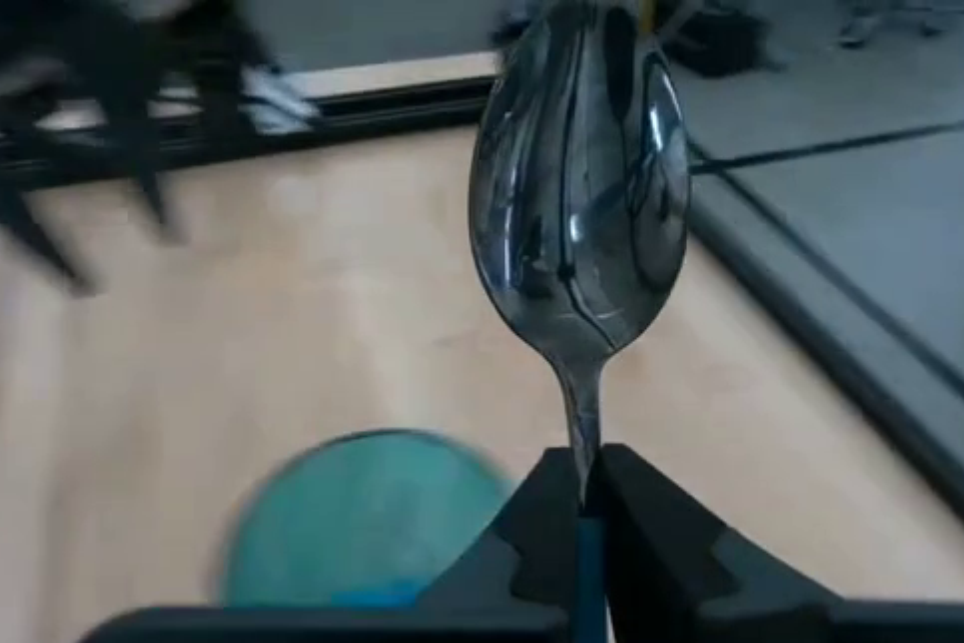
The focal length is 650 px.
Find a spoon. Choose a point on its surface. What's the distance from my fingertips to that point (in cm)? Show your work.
Where the fingertips would meet: at (577, 473), depth: about 10.9 cm
Spoon: at (583, 200), depth: about 10.3 cm
Ahead = object depth - fingertip depth = 10.3 - 10.9 = -0.6 cm
Right of the fingertips: about 0.0 cm
Down from the fingertips: about -4.4 cm
Distance = sqrt(ahead^2 + right^2 + down^2) = sqrt((-0.6)^2 + 0.0^2 + (-4.4)^2) = 4.4 cm
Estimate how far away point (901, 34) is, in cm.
329.1
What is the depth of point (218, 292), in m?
0.49
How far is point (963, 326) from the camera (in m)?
1.75
